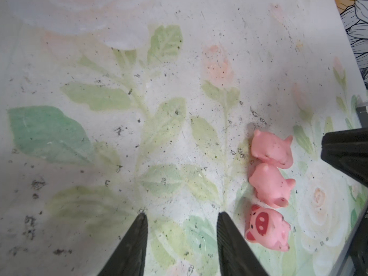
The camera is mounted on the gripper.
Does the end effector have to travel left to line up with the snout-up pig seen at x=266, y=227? nope
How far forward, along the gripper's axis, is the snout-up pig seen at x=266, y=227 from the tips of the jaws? ~4.1 centimetres
